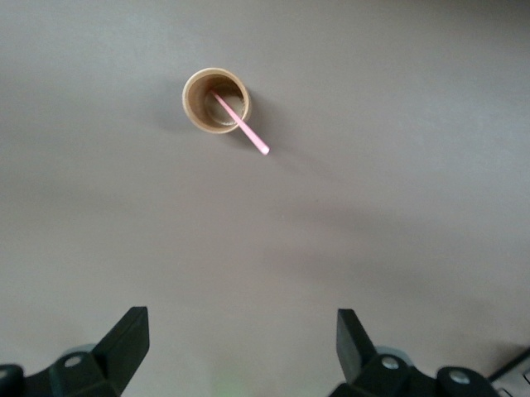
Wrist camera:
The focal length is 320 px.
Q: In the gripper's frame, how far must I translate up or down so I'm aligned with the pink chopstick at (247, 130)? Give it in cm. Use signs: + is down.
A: -11.6
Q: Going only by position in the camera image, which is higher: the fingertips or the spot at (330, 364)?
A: the fingertips
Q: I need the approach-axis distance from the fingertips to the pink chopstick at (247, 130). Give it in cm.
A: 22.4
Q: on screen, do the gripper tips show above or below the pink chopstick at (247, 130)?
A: below
